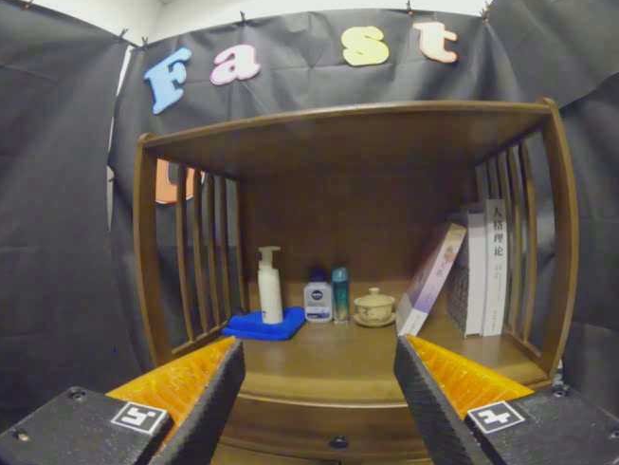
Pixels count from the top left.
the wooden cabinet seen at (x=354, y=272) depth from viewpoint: 655 mm
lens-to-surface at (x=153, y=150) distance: 391 mm
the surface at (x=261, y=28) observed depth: 1100 mm
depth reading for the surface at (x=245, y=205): 703 mm
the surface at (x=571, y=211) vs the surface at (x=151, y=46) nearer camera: the surface at (x=571, y=211)
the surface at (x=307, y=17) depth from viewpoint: 1076 mm
